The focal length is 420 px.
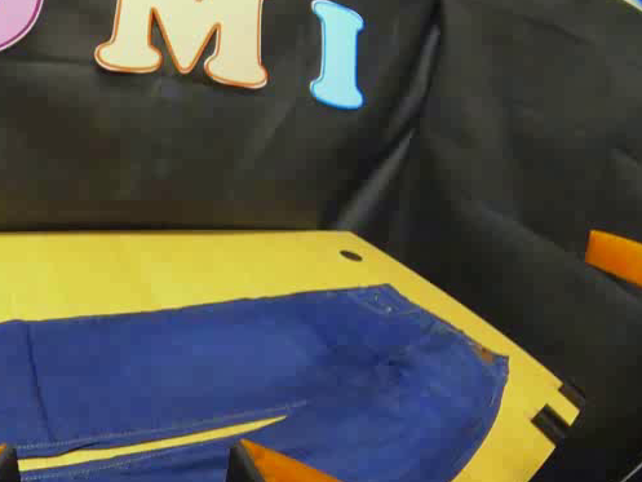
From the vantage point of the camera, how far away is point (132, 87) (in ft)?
1.945

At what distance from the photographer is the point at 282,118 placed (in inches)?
31.74

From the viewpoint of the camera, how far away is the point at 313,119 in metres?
0.856

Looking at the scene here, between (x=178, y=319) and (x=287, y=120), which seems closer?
(x=178, y=319)

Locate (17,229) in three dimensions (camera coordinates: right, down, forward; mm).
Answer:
(-507, -34, 563)

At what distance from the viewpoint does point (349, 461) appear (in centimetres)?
34.6

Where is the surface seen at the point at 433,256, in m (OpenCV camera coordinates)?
(0.281, 0.035, 0.992)

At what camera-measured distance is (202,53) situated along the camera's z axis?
2.117ft

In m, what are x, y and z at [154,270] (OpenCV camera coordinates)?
(-0.259, 0.052, 0.605)

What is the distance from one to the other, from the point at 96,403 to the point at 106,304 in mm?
204

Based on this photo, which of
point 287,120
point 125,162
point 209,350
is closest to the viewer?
point 209,350

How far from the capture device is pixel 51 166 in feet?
1.834

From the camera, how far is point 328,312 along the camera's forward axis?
64.3 cm

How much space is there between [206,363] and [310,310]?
0.234 metres

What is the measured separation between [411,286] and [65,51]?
0.817 meters

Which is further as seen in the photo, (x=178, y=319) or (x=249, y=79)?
(x=249, y=79)

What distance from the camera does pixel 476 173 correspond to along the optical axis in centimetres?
94.7

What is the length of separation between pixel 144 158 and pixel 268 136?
0.831ft

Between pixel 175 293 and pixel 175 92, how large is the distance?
39.4 cm

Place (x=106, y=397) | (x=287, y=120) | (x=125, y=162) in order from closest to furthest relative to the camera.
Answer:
(x=106, y=397) < (x=125, y=162) < (x=287, y=120)

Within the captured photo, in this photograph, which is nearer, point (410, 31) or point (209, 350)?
point (209, 350)

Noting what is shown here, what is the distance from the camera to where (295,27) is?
73.8cm

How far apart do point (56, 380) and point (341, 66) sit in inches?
33.43
